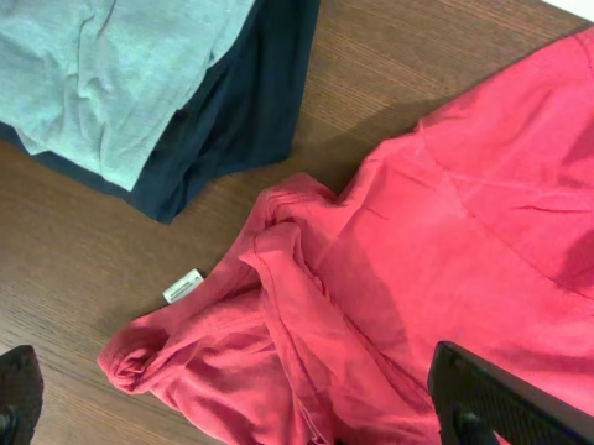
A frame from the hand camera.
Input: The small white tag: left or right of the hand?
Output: Left
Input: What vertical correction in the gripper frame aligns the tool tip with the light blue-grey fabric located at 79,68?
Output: 0.050 m up
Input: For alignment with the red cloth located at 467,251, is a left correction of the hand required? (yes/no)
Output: No
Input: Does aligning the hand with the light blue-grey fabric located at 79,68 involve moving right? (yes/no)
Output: No
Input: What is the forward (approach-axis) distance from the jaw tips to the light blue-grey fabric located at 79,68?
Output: 0.183 m
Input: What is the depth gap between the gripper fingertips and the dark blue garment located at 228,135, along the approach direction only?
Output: 0.213 m
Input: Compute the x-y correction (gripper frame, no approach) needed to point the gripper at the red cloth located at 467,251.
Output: 0.171 m to the right, 0.079 m down
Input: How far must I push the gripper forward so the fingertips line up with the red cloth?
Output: 0.191 m
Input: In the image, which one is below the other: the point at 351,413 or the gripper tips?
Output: The point at 351,413
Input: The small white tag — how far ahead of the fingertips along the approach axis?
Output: 0.192 m
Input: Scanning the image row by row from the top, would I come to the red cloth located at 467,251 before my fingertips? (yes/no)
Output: Yes
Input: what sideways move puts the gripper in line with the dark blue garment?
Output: 0.008 m to the left
